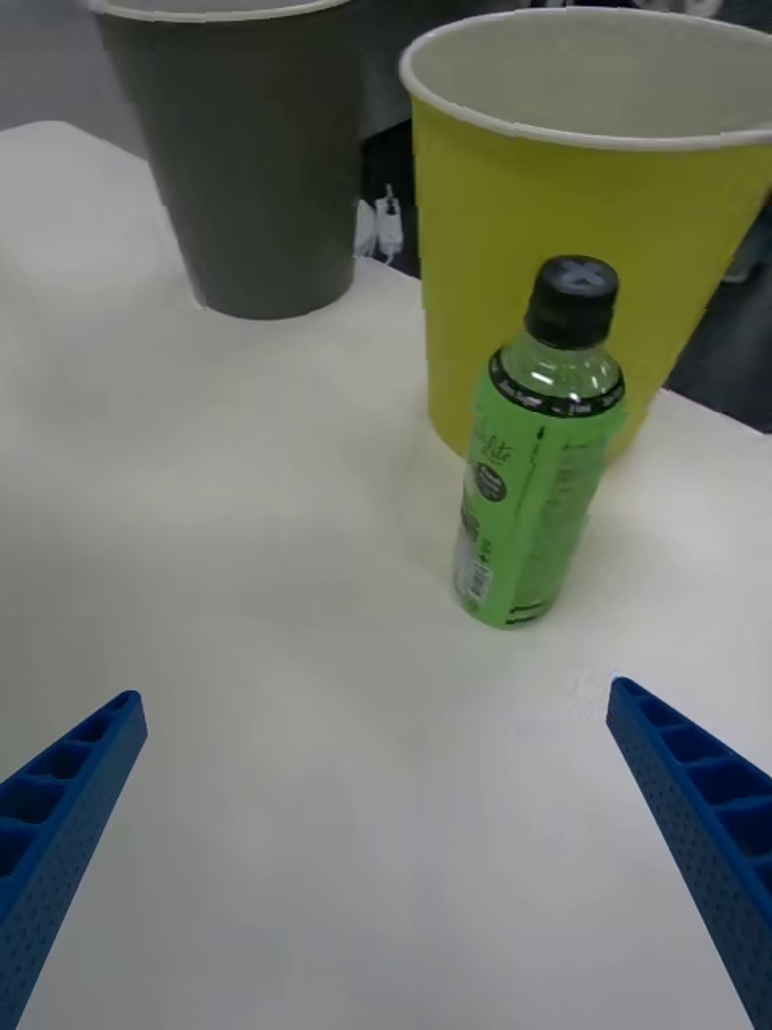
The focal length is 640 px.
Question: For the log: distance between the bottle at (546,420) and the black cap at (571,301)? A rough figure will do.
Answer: 5 cm

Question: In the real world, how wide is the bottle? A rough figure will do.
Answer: 6 cm

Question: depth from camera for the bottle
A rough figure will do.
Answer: 25 cm

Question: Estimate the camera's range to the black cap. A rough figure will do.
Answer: 22 cm

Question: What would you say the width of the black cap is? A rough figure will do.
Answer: 3 cm

